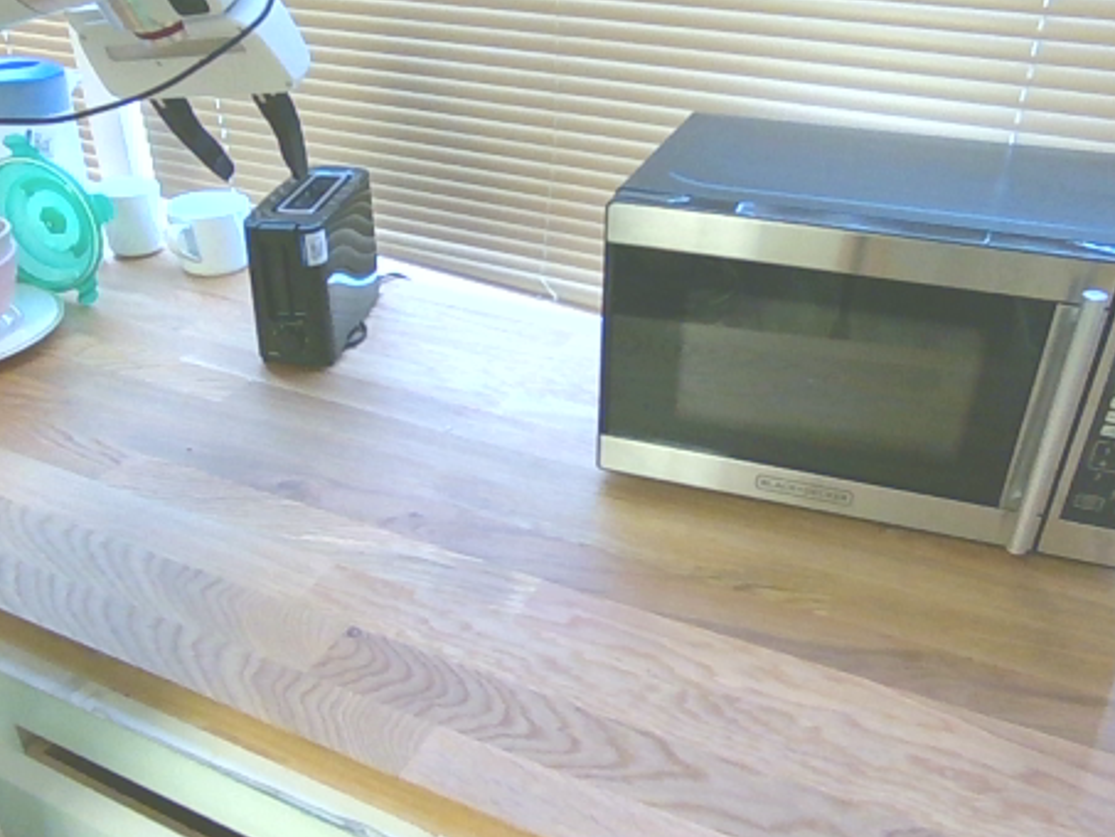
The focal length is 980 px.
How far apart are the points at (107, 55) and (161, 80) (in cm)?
4.8
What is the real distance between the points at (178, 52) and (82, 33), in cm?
8.9
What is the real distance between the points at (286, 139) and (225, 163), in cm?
9.7
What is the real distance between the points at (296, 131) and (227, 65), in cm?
8.4
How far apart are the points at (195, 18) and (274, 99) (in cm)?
8.9
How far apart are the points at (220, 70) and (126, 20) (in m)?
0.075
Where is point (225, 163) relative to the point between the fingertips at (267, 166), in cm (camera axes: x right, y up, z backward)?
-4.1, 0.4, -0.7
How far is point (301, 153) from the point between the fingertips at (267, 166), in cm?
5.3
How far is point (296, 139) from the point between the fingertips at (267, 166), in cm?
6.2
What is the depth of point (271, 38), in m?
0.744
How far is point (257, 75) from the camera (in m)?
0.778
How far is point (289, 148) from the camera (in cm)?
84.8
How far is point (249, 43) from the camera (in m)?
0.753
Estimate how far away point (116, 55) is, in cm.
81.0
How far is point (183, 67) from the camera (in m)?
0.797
